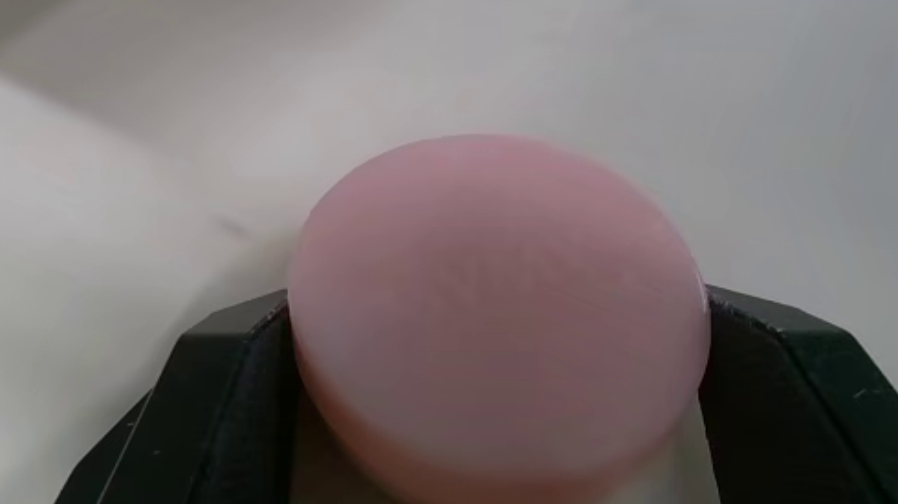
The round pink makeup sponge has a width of five centimetres.
